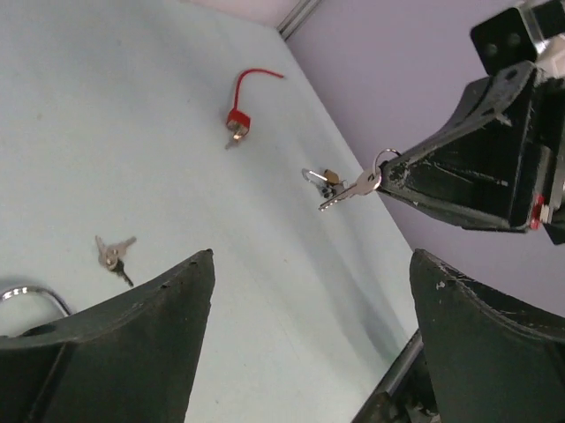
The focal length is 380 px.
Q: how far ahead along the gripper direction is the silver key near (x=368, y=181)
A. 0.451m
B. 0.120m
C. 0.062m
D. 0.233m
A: C.
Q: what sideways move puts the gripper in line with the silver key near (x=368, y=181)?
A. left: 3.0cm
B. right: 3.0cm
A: B.
